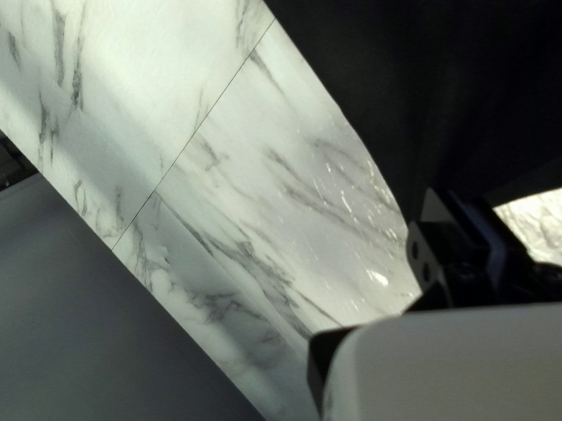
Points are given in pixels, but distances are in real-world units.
1. Measure the straight-line distance from pixel (x=276, y=328) to pixel (x=24, y=154). Reply in plain English.
roughly 33.8 centimeters
2. I'd like the distance from the camera to pixel (x=127, y=228). Reply in plain English.
It's roughly 42.8 centimeters from the lens.
3. From this vantage point, how far off is pixel (x=368, y=360)? Reply in plain English.
It's about 7.0 centimeters away.
4. How much distance separates the camera from pixel (x=276, y=328)? Reply in plain English.
Somewhere near 37.2 centimeters.
5. What's the camera's distance to pixel (x=183, y=226)? Reply in plain English.
I'd estimate 36.7 centimeters.
